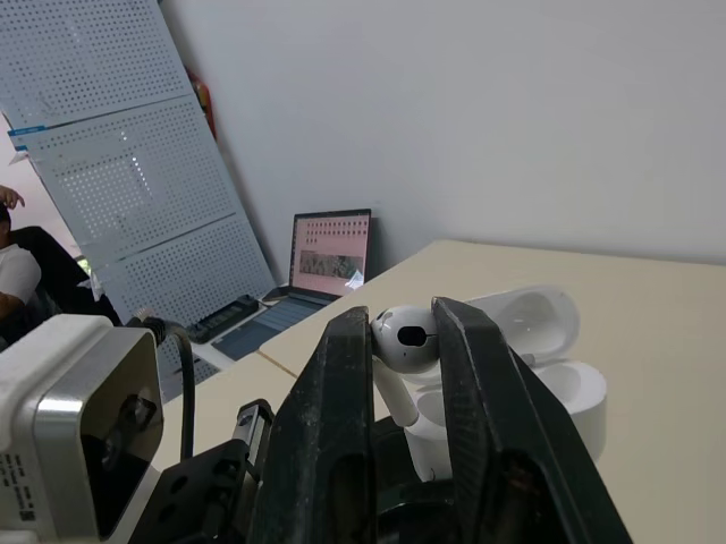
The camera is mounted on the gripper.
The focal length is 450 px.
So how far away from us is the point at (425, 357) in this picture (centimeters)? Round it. 10cm.
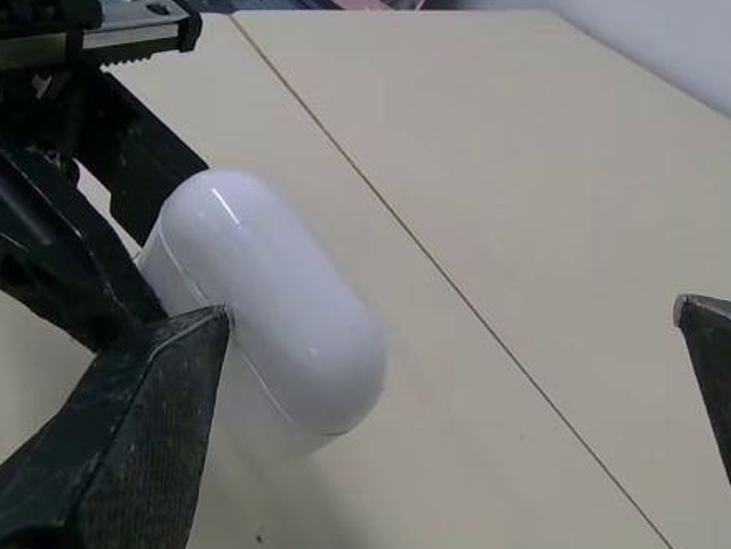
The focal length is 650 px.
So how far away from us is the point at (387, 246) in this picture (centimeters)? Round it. 35cm.
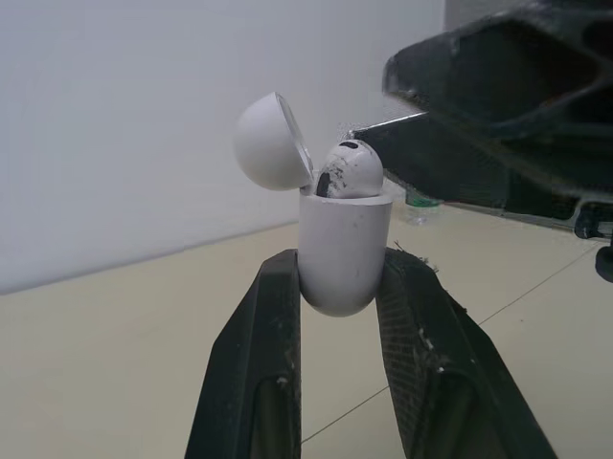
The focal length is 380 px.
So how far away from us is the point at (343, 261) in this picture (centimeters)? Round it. 8cm.
